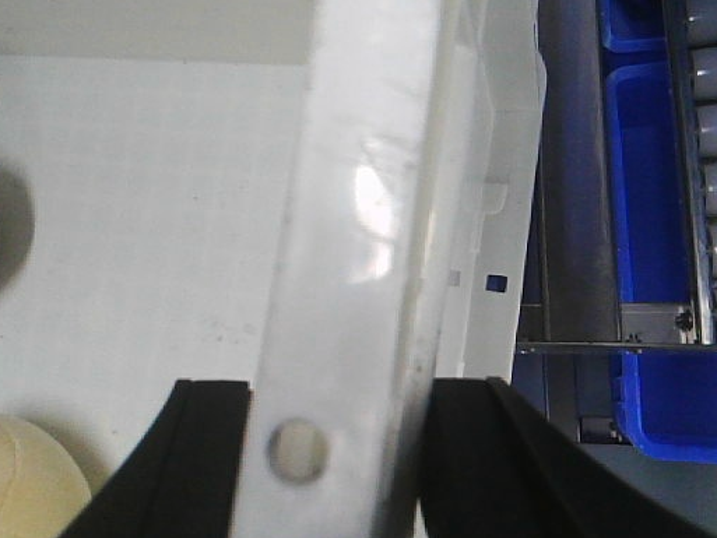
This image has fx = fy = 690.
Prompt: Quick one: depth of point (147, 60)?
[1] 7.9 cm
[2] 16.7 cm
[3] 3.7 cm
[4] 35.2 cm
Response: [4] 35.2 cm

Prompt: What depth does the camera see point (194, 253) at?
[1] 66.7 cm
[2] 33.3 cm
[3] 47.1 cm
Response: [2] 33.3 cm

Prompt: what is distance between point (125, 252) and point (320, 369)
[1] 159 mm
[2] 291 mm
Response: [2] 291 mm

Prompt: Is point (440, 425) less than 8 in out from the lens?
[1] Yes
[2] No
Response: [1] Yes

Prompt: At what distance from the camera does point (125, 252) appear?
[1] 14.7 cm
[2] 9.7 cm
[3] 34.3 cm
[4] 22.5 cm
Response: [3] 34.3 cm

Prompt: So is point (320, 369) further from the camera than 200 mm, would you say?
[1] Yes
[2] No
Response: [2] No

